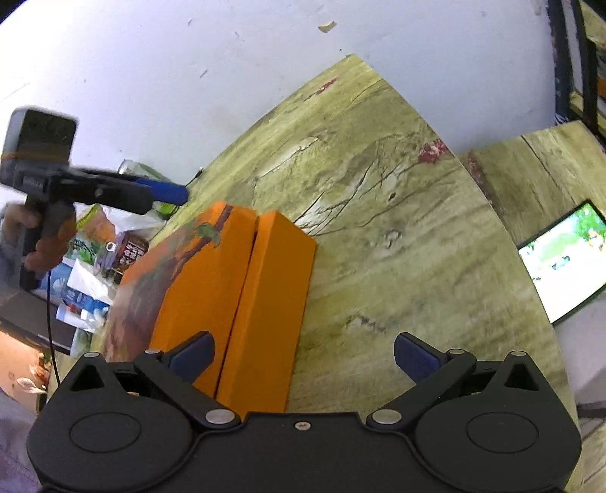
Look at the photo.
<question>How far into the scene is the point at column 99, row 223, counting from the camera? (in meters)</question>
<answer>Depth: 0.632 meters.</answer>
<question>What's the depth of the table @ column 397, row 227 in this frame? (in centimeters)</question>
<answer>About 19.4 centimeters from the camera.</answer>
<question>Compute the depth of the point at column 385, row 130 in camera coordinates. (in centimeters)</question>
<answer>24.8 centimeters.</answer>
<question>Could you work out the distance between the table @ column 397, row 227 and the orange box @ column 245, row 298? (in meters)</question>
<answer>0.117 meters or so.</answer>
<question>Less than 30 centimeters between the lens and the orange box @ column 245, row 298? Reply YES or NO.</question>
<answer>YES</answer>
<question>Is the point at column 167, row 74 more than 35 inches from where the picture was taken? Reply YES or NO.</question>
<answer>NO</answer>
